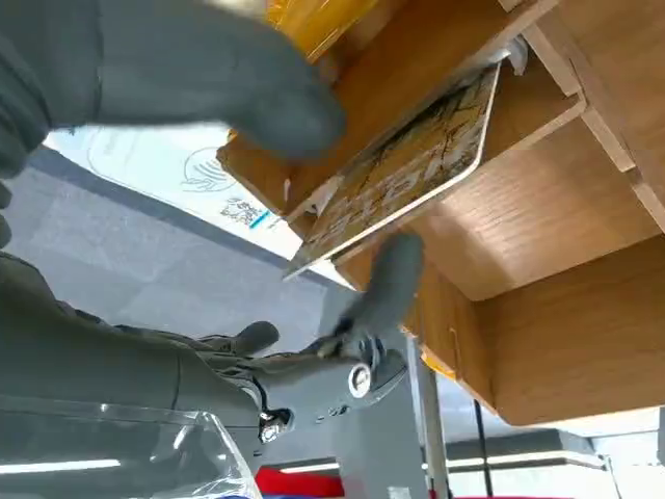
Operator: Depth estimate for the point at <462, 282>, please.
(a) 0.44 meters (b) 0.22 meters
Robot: (b)
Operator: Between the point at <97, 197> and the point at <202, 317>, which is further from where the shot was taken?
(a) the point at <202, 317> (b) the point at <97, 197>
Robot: (a)
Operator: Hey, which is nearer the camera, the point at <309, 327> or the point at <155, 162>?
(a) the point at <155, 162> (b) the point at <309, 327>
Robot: (a)
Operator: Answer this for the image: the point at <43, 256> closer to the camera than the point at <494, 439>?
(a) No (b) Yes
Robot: (b)
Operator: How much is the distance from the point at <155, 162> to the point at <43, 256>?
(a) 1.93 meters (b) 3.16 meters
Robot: (a)
